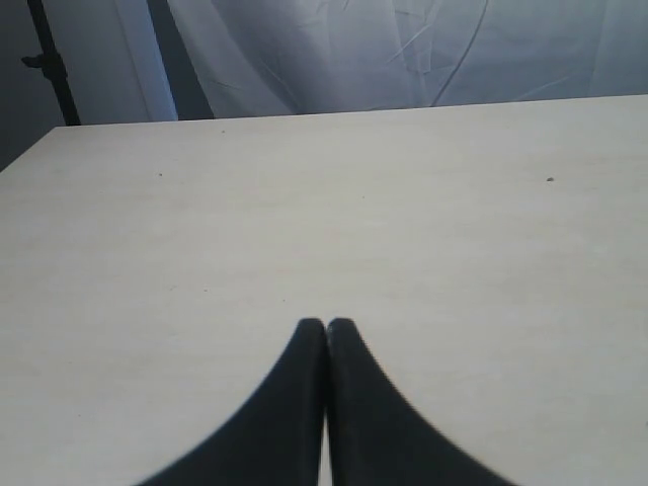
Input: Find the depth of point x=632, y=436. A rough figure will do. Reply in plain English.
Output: 0.27 m.
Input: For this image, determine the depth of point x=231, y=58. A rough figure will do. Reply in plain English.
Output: Roughly 0.86 m.
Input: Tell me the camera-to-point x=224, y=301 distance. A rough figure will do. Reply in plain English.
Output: Looks like 0.38 m.
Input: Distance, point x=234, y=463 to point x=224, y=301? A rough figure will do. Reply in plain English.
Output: About 0.33 m, straight-line.
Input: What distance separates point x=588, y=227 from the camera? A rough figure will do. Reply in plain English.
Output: Its depth is about 0.42 m.
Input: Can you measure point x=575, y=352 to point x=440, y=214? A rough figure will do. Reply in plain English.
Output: It's about 0.17 m.
